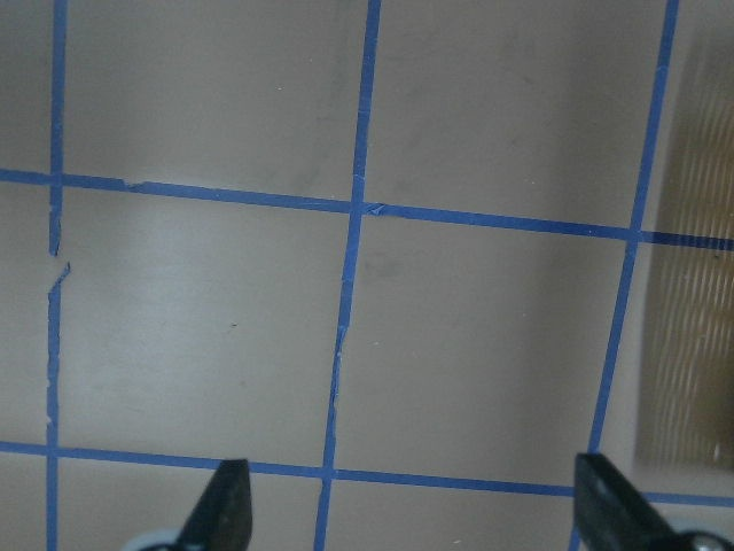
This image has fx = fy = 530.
Input: Estimate depth: pixel <60, 527>. Answer in millimeters. Reply in plain English.
Output: Roughly 485 millimetres.
Input: Find the distance between pixel <107, 269> and the camera. Answer in millimeters. Reply in plain English.
Output: Close to 445 millimetres.
Input: what depth is pixel <335, 92> at
Answer in millimeters. Reply in plain English.
Output: The camera is 427 millimetres from pixel <335, 92>.
Input: how far is it pixel <242, 506> to pixel <302, 393>
Answer in millimeters. Reply in plain English.
Output: Around 337 millimetres.
Input: Please tell me the depth of pixel <457, 420> as seen from the camera. Answer in millimeters. Reply in plain English.
Output: 478 millimetres.
Input: Say which is nearer to the lens: pixel <242, 506> or pixel <467, 30>. Reply in plain English.
Output: It's pixel <242, 506>.
Input: Are the camera and pixel <302, 393> separated by more than 200 millimetres?
Output: Yes
